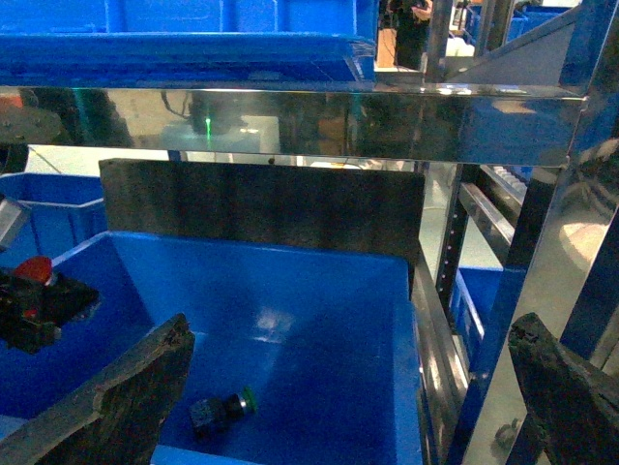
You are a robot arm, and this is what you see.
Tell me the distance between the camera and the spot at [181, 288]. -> 61.4 cm.
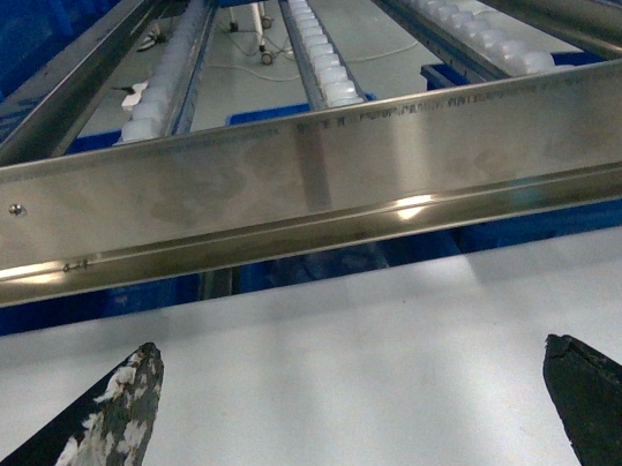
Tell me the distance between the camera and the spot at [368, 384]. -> 32.7 cm.
